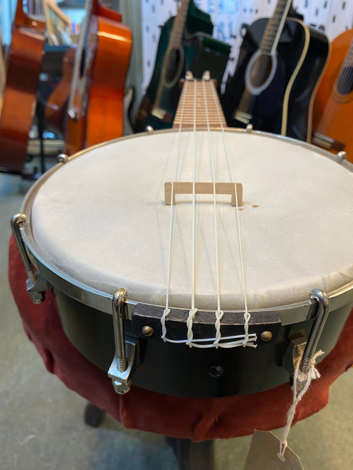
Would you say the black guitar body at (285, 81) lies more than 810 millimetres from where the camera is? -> yes
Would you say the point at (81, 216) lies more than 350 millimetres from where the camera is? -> yes
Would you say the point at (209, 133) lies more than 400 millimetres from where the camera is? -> yes
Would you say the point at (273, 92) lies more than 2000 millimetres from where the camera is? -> no
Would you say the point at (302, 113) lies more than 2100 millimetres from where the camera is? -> no
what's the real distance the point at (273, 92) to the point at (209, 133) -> It comes to 54.8 centimetres.
